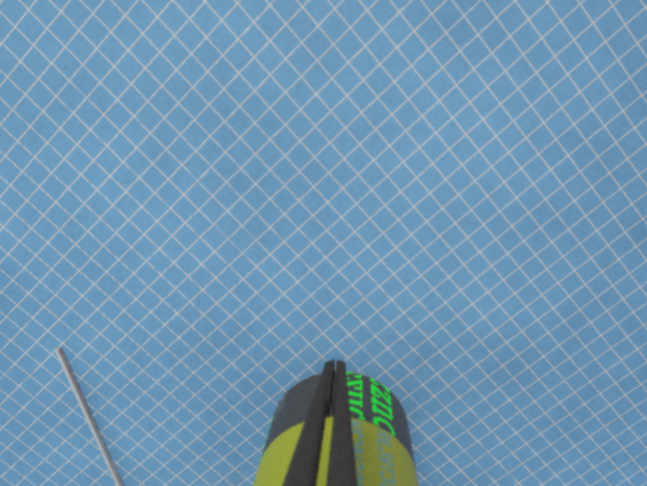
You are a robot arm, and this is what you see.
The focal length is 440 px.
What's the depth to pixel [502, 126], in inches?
That's 6.8 inches.
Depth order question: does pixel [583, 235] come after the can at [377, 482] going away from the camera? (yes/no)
yes
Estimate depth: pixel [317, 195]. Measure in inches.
The camera is 7.3 inches from pixel [317, 195].
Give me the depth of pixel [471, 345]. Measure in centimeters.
It's about 19.7 centimeters away.
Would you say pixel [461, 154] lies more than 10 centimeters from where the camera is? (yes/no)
yes
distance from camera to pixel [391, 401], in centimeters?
Roughly 19.2 centimeters.
